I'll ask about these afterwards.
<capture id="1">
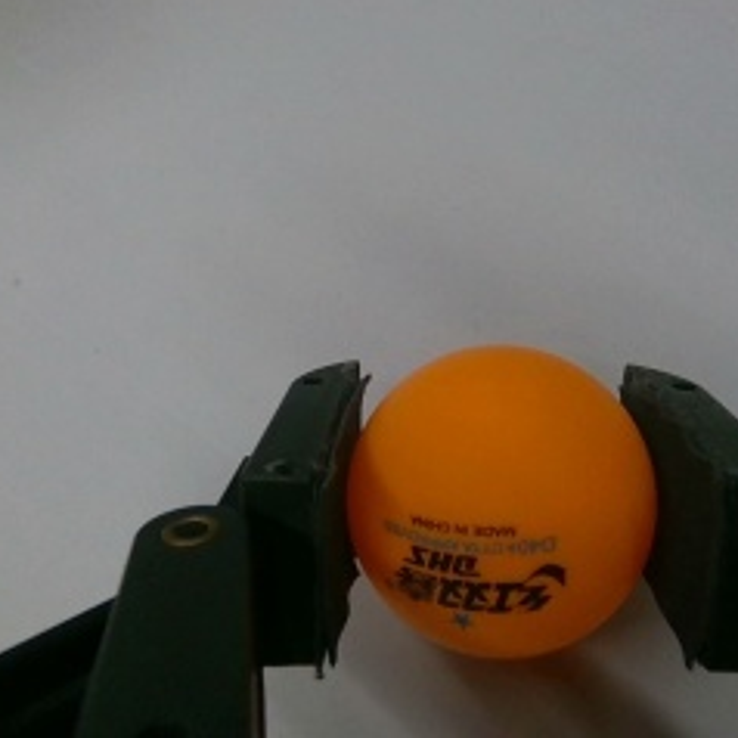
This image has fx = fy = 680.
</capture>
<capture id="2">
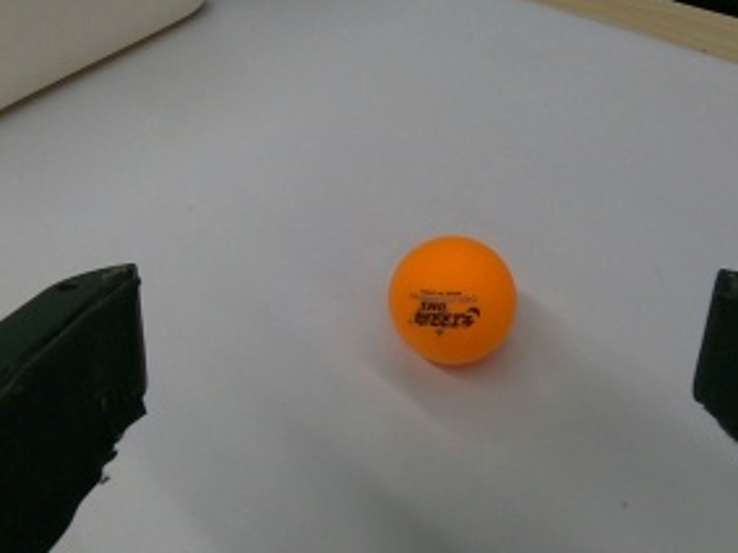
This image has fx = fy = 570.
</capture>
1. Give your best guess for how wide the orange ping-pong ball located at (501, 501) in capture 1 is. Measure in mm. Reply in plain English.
Close to 32 mm.
